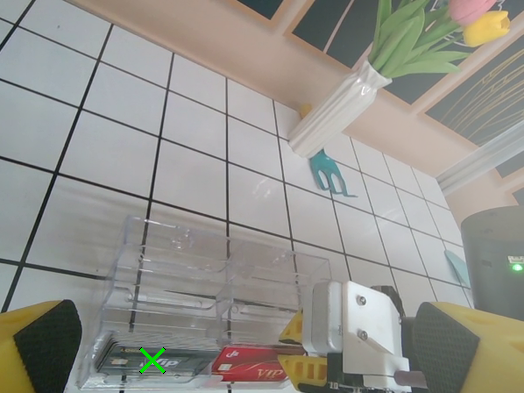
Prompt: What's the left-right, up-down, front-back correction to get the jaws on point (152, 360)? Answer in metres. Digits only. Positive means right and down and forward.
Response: -0.073, 0.169, 0.115

